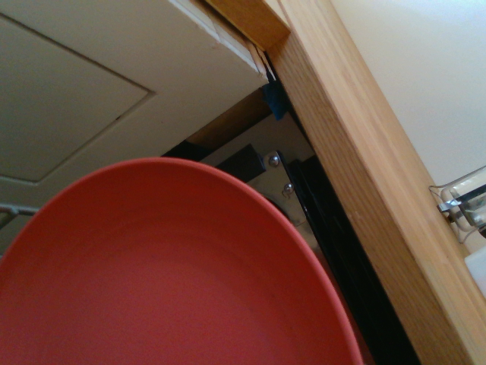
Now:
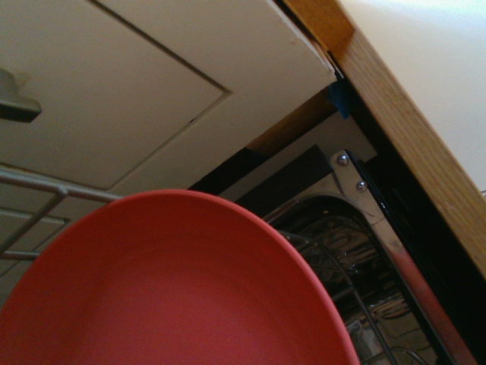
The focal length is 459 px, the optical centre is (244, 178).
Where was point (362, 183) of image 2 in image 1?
[290, 185]
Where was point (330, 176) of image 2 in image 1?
[262, 176]
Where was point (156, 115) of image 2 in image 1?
[77, 112]
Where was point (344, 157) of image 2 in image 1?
[276, 158]
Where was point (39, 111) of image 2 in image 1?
out of view
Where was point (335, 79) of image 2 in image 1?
[267, 81]
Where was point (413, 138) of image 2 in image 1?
[333, 146]
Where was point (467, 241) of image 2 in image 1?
[370, 250]
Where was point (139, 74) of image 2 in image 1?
[51, 75]
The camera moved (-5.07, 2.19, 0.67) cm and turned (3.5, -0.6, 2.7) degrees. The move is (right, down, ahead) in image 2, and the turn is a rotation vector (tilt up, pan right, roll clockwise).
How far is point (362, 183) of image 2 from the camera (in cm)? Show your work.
In image 1: (290, 185)
Lens distortion: small
With the camera's turn undone = (290, 185) rotated by (-3.5, 0.6, -2.7) degrees = (296, 211)
Shift in x = 296 − 362 = -66 px
Pixels from centre = 296 − 244 = 52 px
Depth = (focal length × move right − pixels from centre × move ahead) ÷ shift = (459 × (-5.07) − 52 × 0.67) ÷ (-66) = (-2327.13 − 34.84) ÷ (-66) = -2361.97 ÷ (-66) = 35.8 cm
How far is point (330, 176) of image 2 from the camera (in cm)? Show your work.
In image 1: (262, 176)
Lens distortion: small
With the camera's turn undone = (262, 176) rotated by (-3.5, 0.6, -2.7) degrees = (267, 203)
Shift in x = 267 − 330 = -63 px
Pixels from centre = 267 − 244 = 23 px
Depth = (focal length × move right − pixels from centre × move ahead) ÷ shift = (459 × (-5.07) − 23 × 0.67) ÷ (-63) = (-2327.13 − 15.41) ÷ (-63) = -2342.54 ÷ (-63) = 37.2 cm
